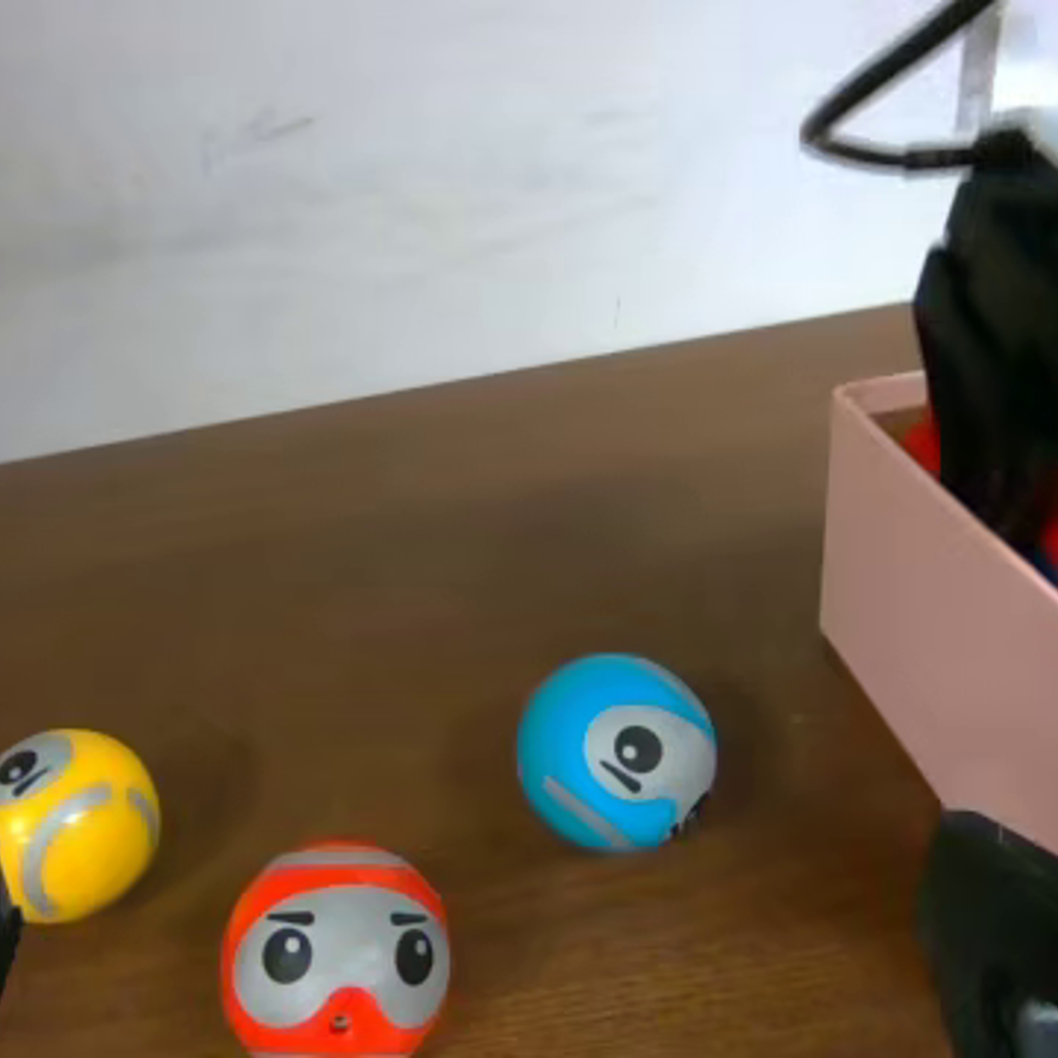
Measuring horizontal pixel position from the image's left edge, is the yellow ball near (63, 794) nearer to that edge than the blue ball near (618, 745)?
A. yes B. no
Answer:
A
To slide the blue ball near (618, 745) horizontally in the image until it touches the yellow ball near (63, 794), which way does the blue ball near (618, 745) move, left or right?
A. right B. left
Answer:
B
